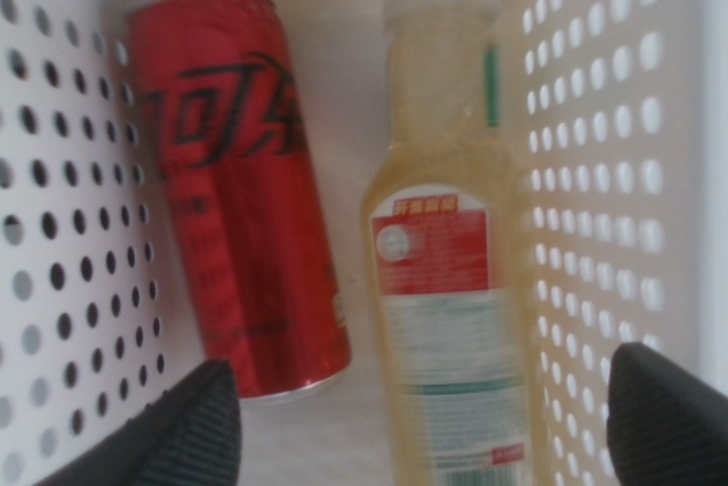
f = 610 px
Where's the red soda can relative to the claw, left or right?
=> Left.
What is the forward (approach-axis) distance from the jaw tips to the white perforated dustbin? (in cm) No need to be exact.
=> 9 cm.
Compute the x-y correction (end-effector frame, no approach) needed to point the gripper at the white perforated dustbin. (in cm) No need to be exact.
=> Right: 6 cm, up: 2 cm.
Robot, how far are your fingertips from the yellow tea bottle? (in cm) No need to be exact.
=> 9 cm.
